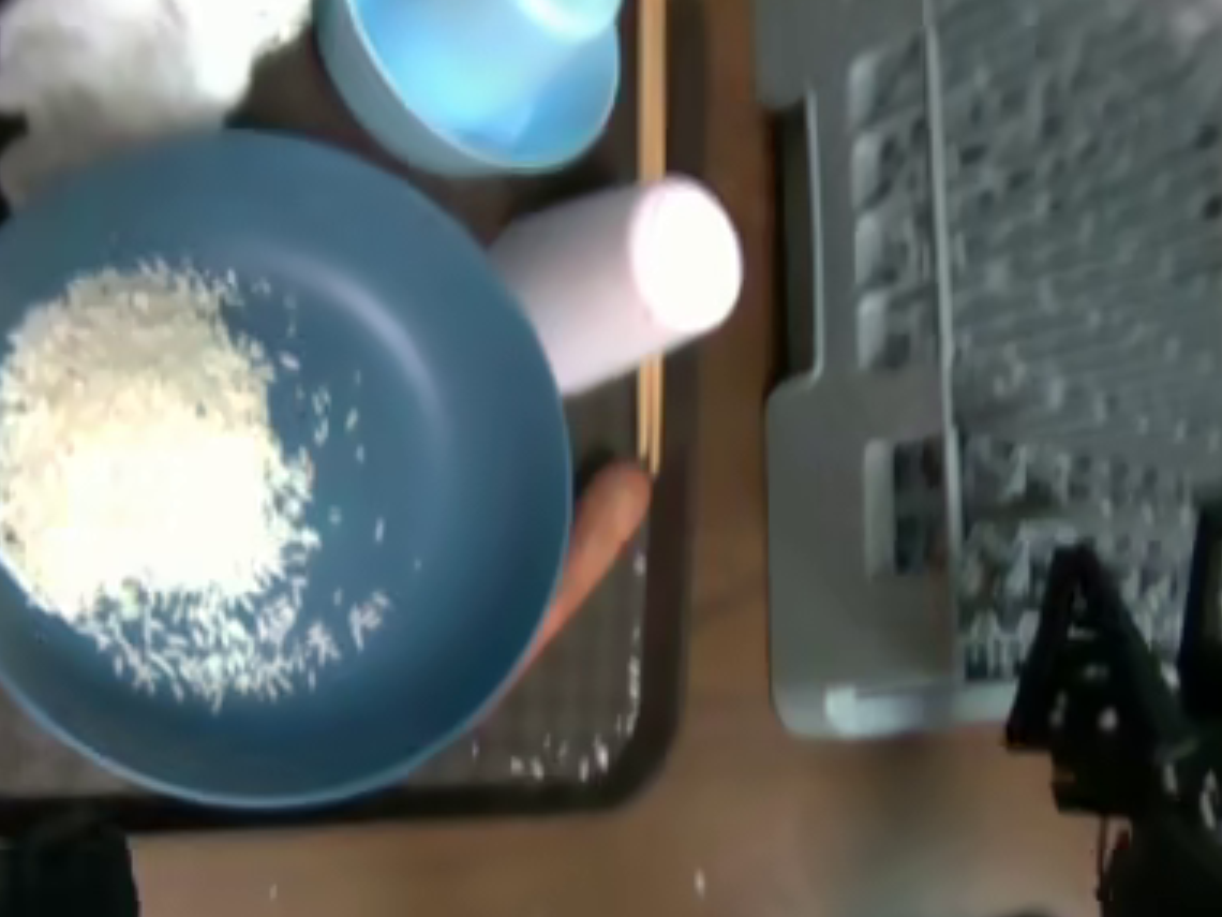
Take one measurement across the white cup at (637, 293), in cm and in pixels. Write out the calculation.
Physical size ≈ 6.2 cm
Opposite edges: (589, 197), (666, 350)
Apparent size = √((666 - 589)² + (350 - 197)²) = 171 px
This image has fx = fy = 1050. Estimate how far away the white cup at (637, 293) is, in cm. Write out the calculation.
Depth = focal length × physical size / apparent size = 1050 × 6.2 / 171 = 38.1 cm
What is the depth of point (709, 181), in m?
0.511
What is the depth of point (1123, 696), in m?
0.361
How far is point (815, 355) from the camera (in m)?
0.508
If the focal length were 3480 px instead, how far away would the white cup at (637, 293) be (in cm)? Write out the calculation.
Depth = focal length × physical size / apparent size = 3480 × 6.2 / 171 = 126.2 cm
